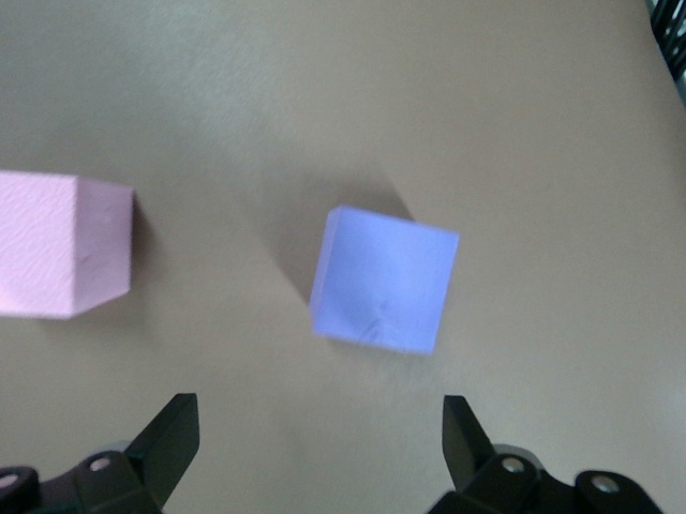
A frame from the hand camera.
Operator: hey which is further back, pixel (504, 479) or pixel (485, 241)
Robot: Pixel (485, 241)
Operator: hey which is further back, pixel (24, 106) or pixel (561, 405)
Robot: Pixel (561, 405)
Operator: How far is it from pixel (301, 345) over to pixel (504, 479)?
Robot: 17.0 centimeters
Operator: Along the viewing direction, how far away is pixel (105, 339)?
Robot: 24.2 centimeters
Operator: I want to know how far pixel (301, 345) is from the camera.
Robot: 25.6 centimeters
